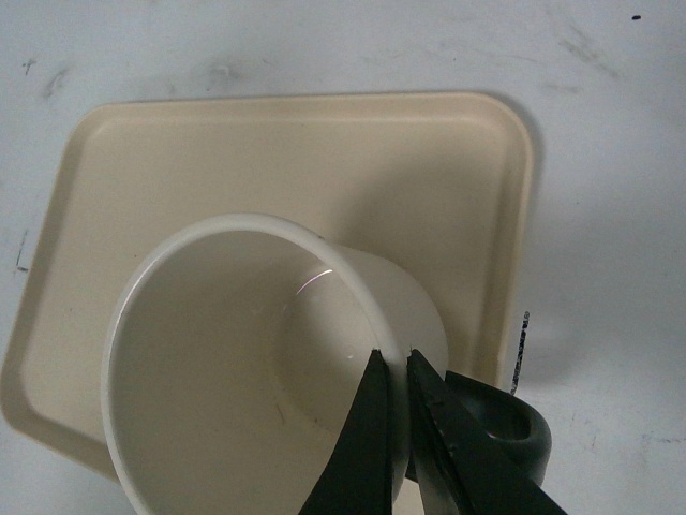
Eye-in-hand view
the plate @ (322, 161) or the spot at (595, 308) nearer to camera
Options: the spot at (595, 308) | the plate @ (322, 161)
the spot at (595, 308)

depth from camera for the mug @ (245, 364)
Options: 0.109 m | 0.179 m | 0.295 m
0.179 m

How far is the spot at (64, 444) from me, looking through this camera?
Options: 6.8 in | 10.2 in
10.2 in

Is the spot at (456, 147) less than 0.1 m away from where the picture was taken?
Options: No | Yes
No

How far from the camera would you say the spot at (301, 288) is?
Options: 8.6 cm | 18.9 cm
18.9 cm

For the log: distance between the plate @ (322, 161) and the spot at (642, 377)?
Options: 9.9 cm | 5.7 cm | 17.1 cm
17.1 cm

